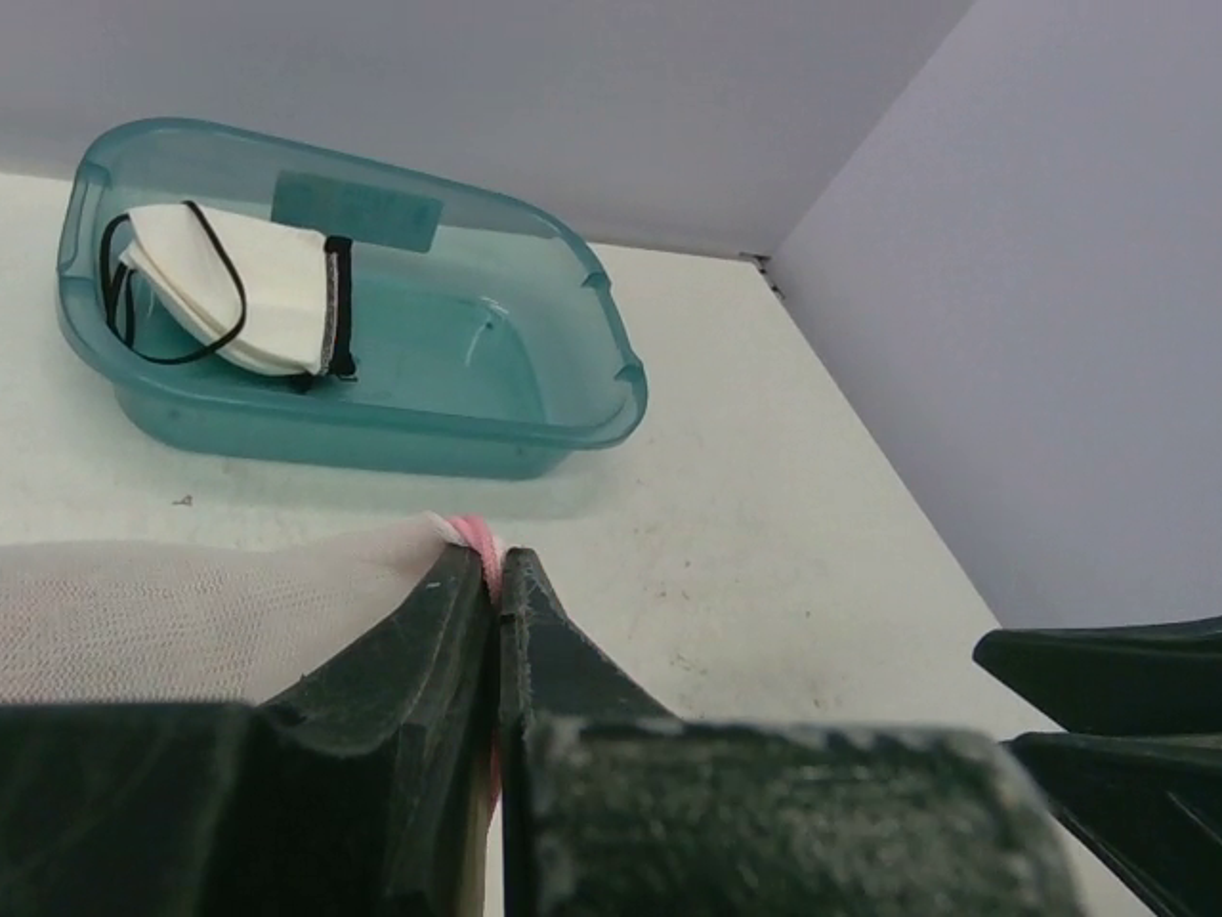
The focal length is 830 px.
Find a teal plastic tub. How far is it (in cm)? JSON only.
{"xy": [497, 383], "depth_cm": 64.3}
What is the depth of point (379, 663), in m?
0.090
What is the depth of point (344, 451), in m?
0.510
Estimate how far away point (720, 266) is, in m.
0.905
